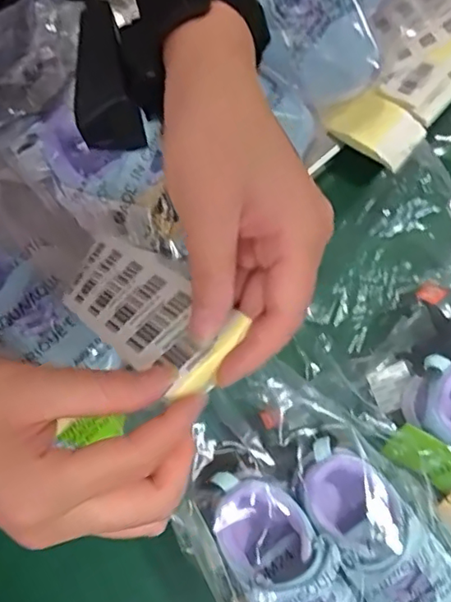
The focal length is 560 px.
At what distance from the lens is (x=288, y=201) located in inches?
9.55

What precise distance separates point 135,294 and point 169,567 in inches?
9.83

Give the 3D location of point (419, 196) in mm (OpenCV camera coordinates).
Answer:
(141, -73, 413)

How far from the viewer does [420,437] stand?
410mm

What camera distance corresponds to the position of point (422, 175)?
42.3 cm

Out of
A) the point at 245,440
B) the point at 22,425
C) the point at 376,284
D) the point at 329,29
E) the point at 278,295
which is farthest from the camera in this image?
the point at 329,29

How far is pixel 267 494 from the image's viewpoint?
37.8 centimetres

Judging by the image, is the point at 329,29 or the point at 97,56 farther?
the point at 329,29

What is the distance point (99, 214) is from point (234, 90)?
24.6 centimetres

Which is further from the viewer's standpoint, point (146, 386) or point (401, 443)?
point (401, 443)

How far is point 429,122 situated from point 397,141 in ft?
0.100

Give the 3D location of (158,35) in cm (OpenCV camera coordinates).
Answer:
(-3.0, -11.7, 27.7)

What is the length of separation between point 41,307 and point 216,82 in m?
0.237

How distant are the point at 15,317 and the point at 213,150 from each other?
0.748ft

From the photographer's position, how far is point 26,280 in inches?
16.77

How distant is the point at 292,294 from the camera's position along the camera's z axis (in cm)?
24.2

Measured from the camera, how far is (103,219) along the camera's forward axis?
481mm

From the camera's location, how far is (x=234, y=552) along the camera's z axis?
0.383 m

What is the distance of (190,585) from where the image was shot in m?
0.419

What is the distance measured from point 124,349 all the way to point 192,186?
8.5 centimetres

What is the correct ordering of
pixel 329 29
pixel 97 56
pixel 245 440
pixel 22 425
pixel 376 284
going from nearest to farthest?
pixel 22 425 → pixel 97 56 → pixel 245 440 → pixel 376 284 → pixel 329 29

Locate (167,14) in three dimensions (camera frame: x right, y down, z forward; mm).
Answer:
(-25, -123, 271)

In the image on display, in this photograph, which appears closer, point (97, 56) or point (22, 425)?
point (22, 425)
